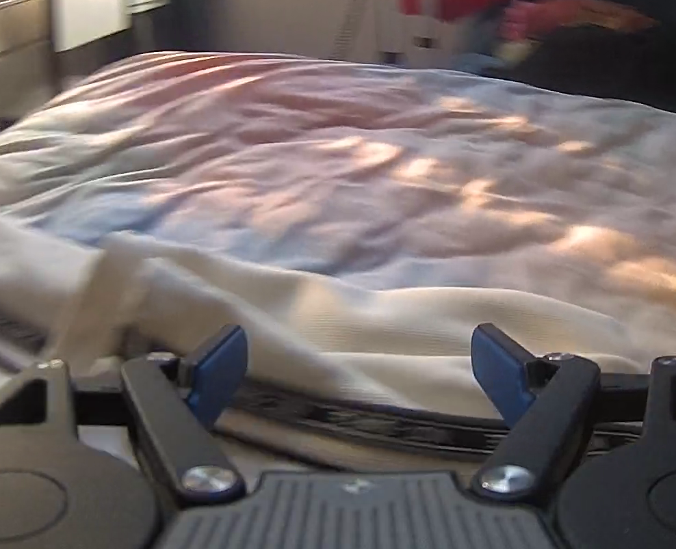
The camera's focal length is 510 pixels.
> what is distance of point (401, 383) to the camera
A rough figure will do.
It's about 19 centimetres away.
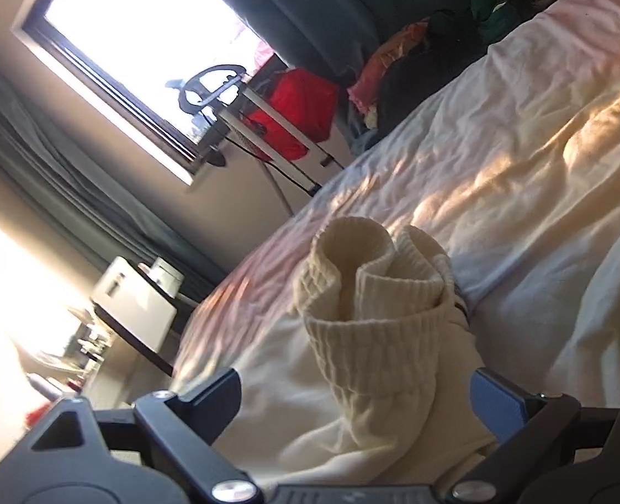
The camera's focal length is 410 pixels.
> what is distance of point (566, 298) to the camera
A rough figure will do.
It's about 24 centimetres away.
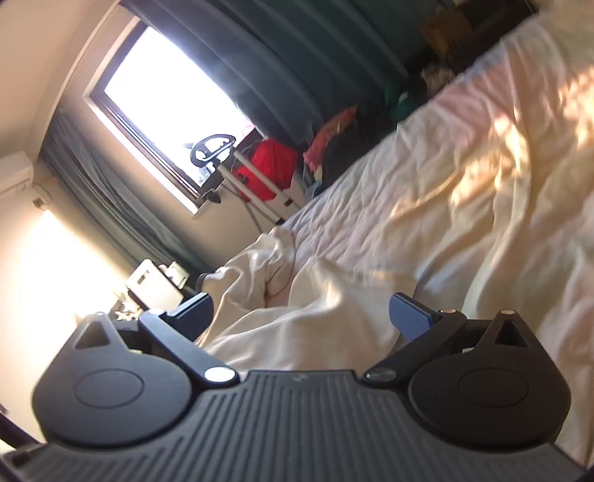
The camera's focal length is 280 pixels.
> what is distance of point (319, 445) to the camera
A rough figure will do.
It's about 4 centimetres away.
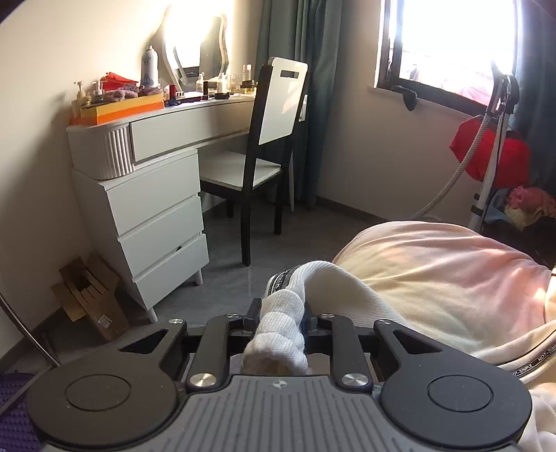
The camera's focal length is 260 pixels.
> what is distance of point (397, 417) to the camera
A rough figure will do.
It's about 4 centimetres away.
